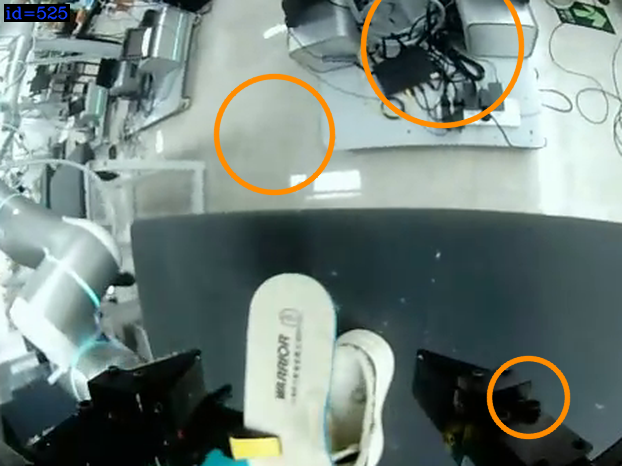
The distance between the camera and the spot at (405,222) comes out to 0.295 m.
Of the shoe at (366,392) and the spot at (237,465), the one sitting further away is the spot at (237,465).
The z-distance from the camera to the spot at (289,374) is 0.187 m.
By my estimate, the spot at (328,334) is 0.179 m from the camera.
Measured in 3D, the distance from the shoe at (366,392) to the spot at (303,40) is 0.953 m.
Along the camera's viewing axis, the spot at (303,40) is 0.793 m out.
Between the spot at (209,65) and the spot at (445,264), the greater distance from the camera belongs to the spot at (209,65).
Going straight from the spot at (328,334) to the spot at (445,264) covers 0.163 m.
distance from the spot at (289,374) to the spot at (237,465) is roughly 0.380 m
